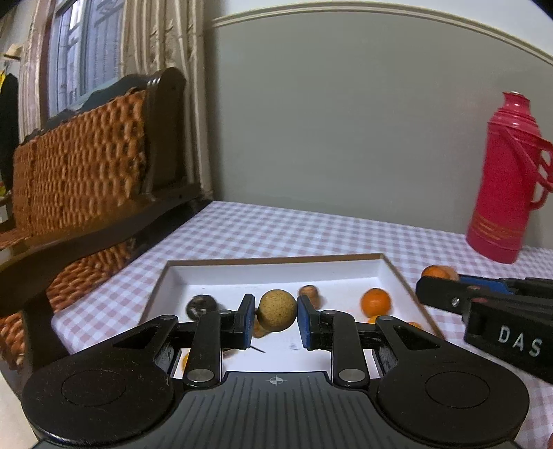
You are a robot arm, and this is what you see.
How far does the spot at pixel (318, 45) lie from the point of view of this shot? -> About 496mm from the camera.
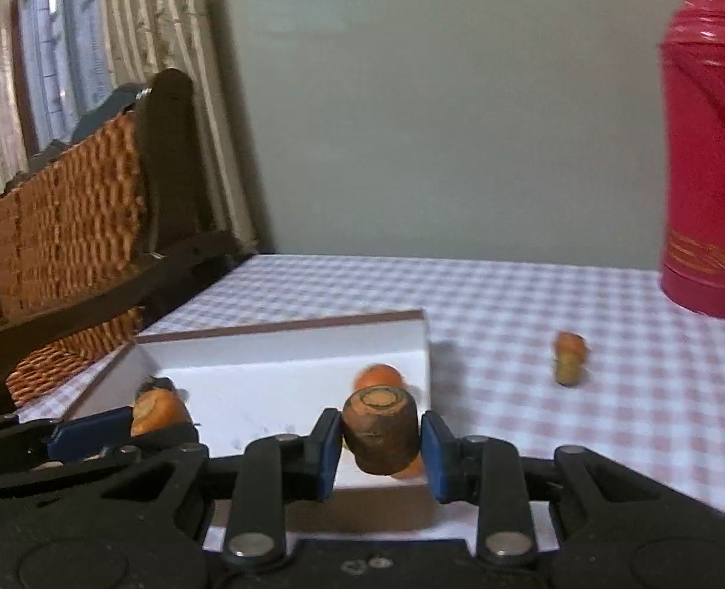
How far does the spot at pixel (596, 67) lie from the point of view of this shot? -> About 444mm from the camera.
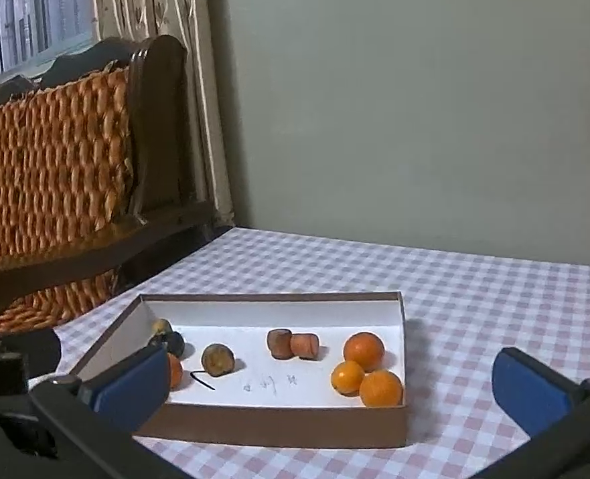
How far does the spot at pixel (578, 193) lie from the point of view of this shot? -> About 652mm from the camera.
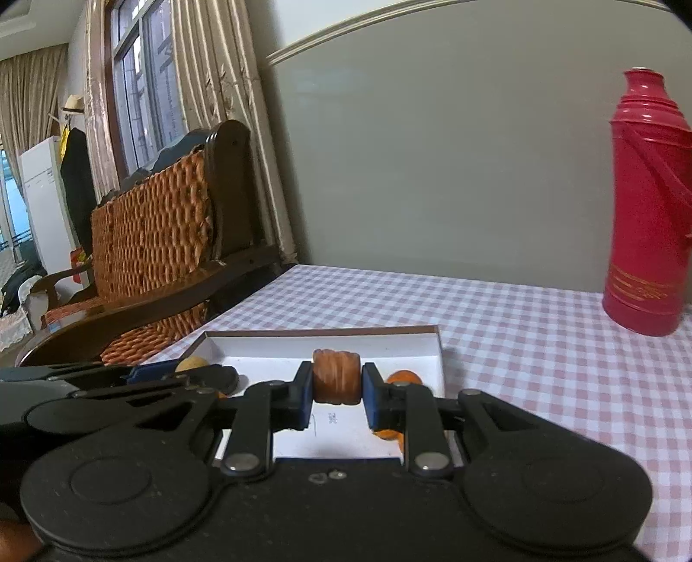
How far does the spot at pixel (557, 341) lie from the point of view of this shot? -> About 351mm from the camera.
